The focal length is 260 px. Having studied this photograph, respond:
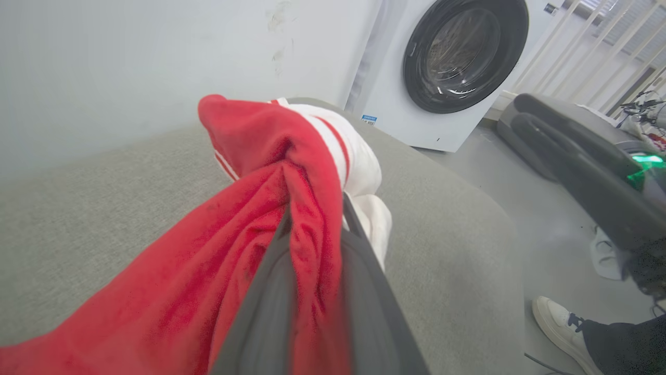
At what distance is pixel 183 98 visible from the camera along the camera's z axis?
49.1 cm

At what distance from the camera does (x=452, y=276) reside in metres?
0.288

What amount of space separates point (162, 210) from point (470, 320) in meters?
0.321

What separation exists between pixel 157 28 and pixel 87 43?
99mm

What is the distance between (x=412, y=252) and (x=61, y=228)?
0.329 metres

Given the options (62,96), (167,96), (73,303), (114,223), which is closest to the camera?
(73,303)

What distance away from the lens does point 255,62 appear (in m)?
0.571

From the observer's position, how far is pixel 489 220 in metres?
0.412

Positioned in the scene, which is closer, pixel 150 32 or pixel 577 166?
pixel 577 166

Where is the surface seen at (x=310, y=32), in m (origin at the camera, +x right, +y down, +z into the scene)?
(-0.055, -0.380, 0.648)

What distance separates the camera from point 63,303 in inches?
6.10

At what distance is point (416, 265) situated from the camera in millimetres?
280

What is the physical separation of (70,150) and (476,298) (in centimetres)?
61.8

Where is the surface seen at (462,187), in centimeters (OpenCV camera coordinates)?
(23.7, 1.5, 45.9)

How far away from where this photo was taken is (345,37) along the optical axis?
76.4 centimetres

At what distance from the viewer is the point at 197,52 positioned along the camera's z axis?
0.462 meters

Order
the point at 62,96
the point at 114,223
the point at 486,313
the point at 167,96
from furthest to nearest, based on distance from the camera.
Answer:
the point at 167,96 → the point at 62,96 → the point at 486,313 → the point at 114,223

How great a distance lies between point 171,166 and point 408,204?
301 mm

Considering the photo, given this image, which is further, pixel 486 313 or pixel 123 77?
pixel 123 77

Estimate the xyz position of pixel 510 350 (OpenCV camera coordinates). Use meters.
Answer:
(0.177, 0.170, 0.242)

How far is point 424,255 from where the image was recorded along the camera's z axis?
11.67 inches

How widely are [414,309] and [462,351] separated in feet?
0.180
